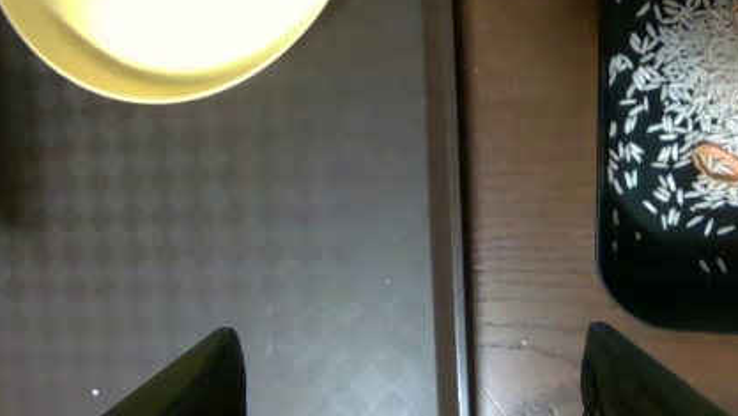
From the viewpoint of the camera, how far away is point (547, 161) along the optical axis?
0.231 m

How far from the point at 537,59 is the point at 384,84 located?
0.209 ft

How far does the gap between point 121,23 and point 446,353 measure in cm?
21.1

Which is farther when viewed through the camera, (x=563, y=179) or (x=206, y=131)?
(x=206, y=131)

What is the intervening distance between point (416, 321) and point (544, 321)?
5.4 cm

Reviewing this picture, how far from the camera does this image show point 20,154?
0.292 m

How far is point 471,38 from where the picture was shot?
232 millimetres

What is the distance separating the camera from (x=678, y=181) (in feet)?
0.712

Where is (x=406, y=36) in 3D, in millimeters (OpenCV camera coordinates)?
(16, -72, 237)

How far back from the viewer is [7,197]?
0.297 metres

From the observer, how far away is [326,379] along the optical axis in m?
0.266

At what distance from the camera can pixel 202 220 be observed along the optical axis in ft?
0.892

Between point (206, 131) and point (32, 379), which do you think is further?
point (32, 379)

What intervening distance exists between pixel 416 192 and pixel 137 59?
0.144 metres

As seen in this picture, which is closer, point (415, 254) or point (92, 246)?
point (415, 254)

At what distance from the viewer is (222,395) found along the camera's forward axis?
0.088 meters

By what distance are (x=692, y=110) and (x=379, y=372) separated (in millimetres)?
169

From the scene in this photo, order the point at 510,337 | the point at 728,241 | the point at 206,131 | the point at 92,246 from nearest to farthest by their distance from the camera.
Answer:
the point at 728,241 < the point at 510,337 < the point at 206,131 < the point at 92,246

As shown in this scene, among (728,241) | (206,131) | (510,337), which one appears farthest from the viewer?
(206,131)

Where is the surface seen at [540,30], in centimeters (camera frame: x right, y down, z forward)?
(7.0, -7.2, 22.5)

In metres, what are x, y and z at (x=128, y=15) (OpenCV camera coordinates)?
(-0.111, -0.090, 0.266)

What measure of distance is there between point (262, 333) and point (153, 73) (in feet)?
0.425

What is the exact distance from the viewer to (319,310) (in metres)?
0.263
